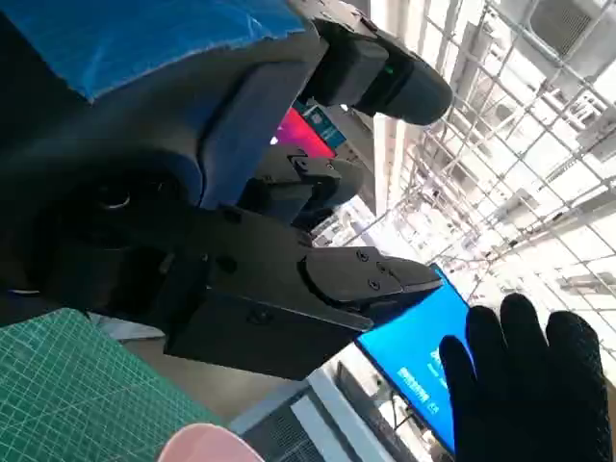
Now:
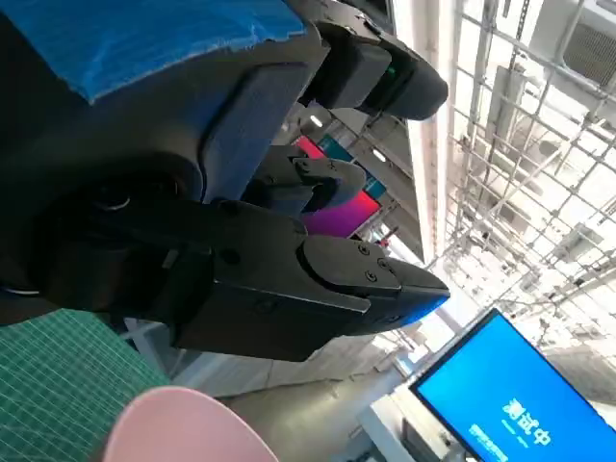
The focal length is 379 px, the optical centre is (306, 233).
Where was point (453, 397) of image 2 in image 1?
[387, 342]
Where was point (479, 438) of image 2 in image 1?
[406, 379]
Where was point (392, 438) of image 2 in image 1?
[326, 378]
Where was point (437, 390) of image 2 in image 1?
[374, 338]
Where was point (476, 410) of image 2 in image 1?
[406, 354]
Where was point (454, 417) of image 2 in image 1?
[386, 361]
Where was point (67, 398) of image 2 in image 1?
out of view
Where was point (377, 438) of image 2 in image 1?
[312, 378]
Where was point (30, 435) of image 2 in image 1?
out of view
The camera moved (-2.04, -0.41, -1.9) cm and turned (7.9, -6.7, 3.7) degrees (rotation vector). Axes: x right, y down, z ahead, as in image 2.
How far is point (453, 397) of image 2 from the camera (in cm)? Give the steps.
Same point in image 1: (387, 342)
Lens distortion: small
Without the rotation = (387, 342) rotated by (-7.9, 6.7, -3.7) degrees = (450, 399)
Parallax in x = 450 - 453 = -3 px, too small to triangulate
Depth ≈ 105.6 cm
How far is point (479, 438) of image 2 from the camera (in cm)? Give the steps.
Same point in image 1: (406, 379)
Lens distortion: small
Without the rotation = (406, 379) rotated by (-7.9, 6.7, -3.7) degrees = (476, 441)
Parallax in x = 476 - 479 = -3 px, too small to triangulate
Depth ≈ 101.8 cm
